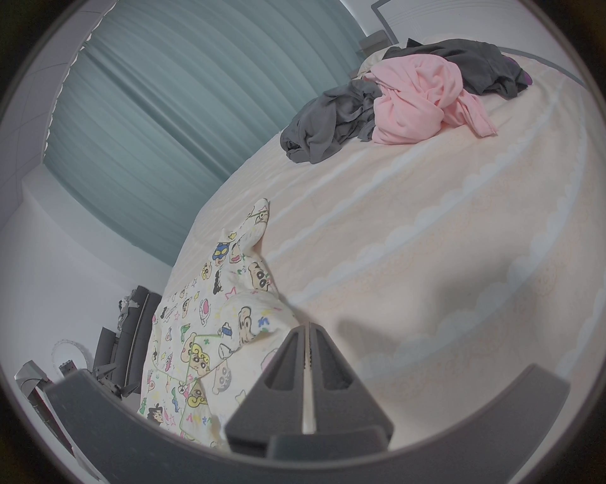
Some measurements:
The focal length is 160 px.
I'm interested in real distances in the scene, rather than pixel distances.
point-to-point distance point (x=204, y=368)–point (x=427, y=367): 24.6 centimeters
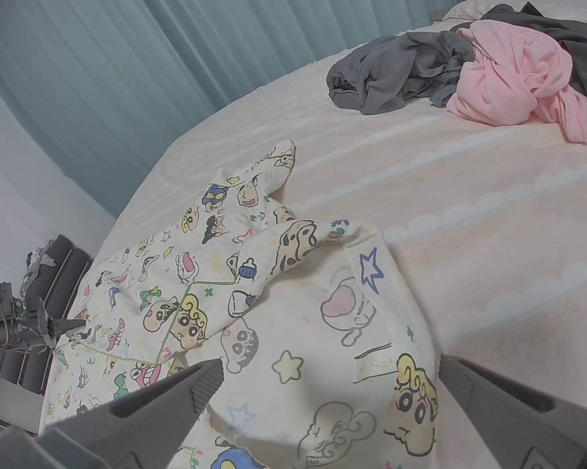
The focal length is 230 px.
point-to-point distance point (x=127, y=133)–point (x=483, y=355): 209.3 centimeters
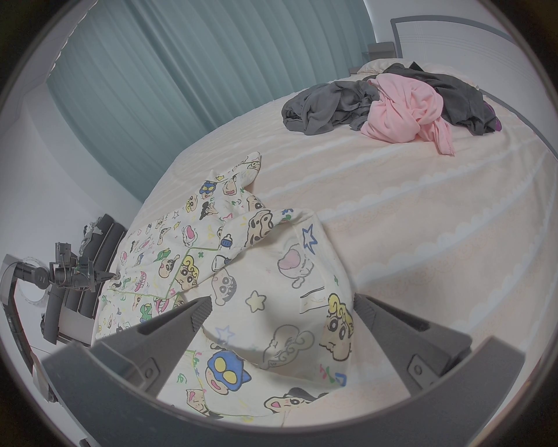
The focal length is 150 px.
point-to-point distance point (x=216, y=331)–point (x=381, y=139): 36.1 centimeters
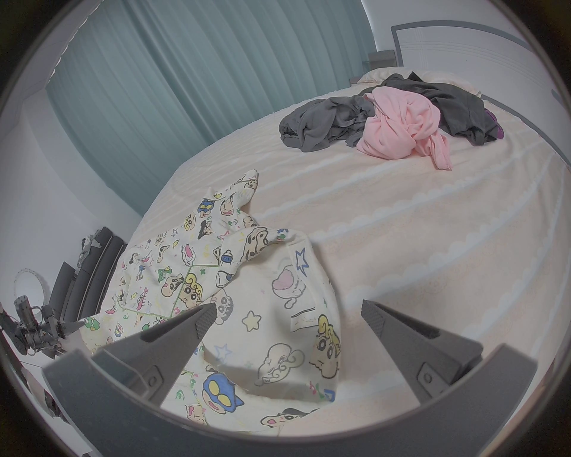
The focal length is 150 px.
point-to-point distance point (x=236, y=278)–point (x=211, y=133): 152.7 centimeters
